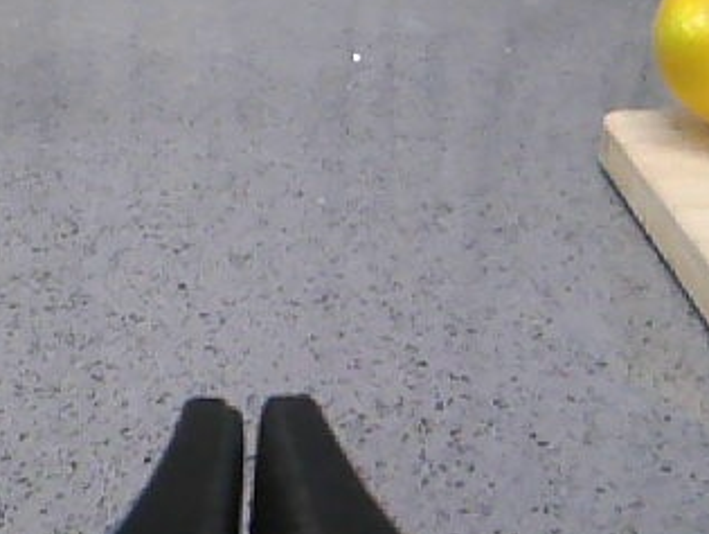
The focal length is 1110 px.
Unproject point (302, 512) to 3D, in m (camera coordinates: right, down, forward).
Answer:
(-0.004, 0.019, 0.089)

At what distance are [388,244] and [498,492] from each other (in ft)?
0.38

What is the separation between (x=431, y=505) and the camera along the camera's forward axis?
250mm

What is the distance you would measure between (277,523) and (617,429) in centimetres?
19.5

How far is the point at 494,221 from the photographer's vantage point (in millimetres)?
370

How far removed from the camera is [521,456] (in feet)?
0.87

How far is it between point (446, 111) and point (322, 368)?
7.60 inches

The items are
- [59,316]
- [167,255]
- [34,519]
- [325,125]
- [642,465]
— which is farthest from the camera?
[325,125]

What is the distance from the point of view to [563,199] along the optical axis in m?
0.39

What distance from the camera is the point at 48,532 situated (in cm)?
23.8

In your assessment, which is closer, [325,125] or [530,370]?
[530,370]

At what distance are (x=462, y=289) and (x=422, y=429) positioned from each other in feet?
0.23

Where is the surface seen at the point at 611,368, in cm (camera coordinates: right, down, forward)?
(6.5, 2.5, 29.8)

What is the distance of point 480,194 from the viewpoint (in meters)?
0.39

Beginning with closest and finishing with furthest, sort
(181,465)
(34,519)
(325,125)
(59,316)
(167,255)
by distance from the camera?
(181,465) < (34,519) < (59,316) < (167,255) < (325,125)

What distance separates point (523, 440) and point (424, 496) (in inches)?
1.26

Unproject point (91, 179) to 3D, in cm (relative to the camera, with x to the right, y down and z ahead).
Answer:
(-9.6, -3.2, 39.6)

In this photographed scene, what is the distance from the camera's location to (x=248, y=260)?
344 millimetres

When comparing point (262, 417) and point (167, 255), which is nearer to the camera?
point (262, 417)

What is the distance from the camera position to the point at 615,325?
31.7 cm

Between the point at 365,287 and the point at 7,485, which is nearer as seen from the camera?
the point at 7,485

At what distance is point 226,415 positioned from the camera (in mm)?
110

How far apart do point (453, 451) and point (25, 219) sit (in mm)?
176
